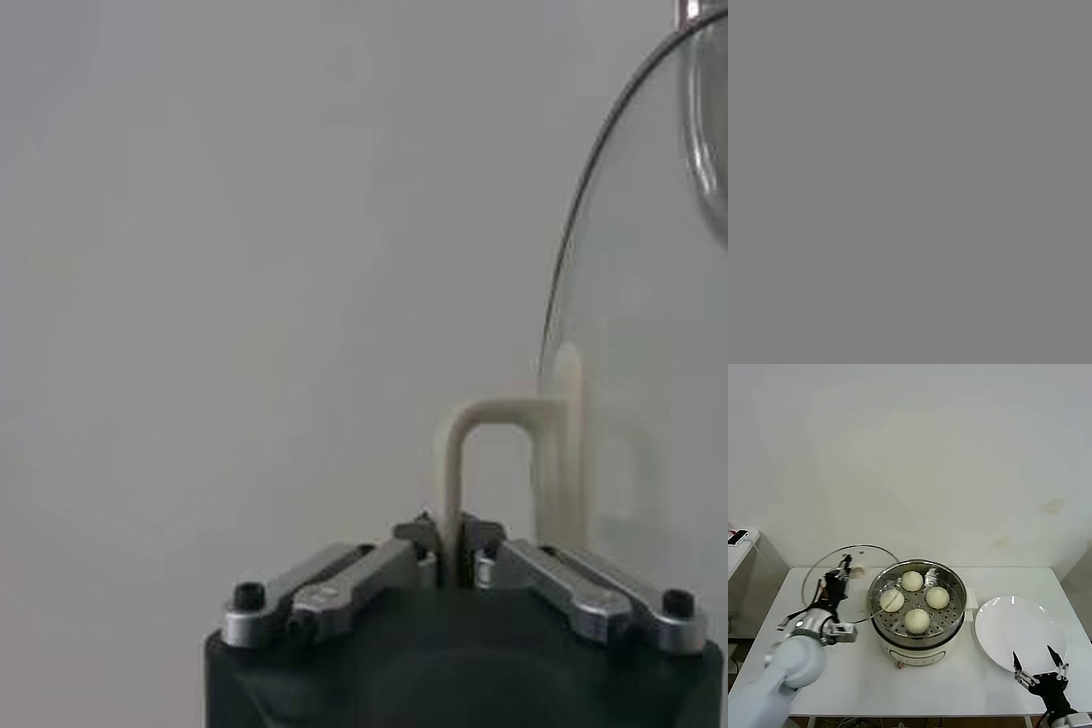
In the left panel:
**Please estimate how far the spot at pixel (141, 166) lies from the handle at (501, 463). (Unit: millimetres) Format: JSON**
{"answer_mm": 379}

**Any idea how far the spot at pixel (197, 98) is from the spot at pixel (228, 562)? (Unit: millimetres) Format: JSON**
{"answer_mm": 379}

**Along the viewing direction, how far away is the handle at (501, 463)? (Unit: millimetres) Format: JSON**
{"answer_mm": 517}

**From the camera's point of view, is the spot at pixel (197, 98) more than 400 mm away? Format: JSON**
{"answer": true}

